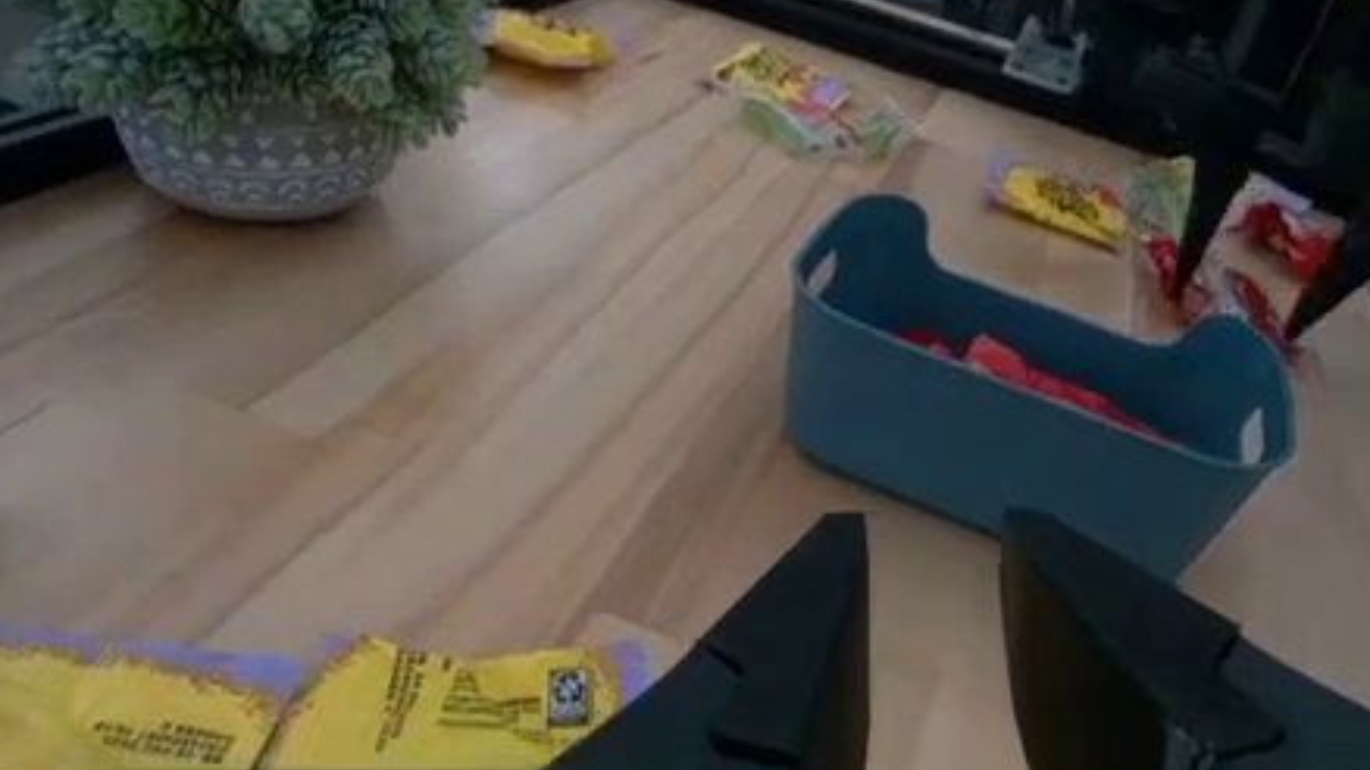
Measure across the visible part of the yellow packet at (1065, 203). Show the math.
Actual size ≈ 7.8 cm
Opposite edges: (992, 179), (1125, 223)
Size in the image = √((1125 - 992)² + (223 - 179)²) = 140 px
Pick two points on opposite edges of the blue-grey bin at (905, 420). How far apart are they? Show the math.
Actual size ≈ 14.1 cm
Opposite edges: (794, 311), (1263, 478)
Size in the image = √((1263 - 794)² + (478 - 311)²) = 498 px
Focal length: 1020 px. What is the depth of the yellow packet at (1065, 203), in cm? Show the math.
Depth = focal length × actual size / size in the image = 1020 × 7.8 / 140 = 56.8 cm
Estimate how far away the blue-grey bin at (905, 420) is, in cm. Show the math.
Depth = focal length × actual size / size in the image = 1020 × 14.1 / 498 = 28.9 cm
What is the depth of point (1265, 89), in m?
0.42
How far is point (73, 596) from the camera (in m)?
0.22
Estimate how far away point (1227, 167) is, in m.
0.43
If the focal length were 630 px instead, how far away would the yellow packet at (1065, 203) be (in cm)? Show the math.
Depth = focal length × actual size / size in the image = 630 × 7.8 / 140 = 35.1 cm
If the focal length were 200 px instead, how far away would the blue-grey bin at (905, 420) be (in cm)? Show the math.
Depth = focal length × actual size / size in the image = 200 × 14.1 / 498 = 5.7 cm
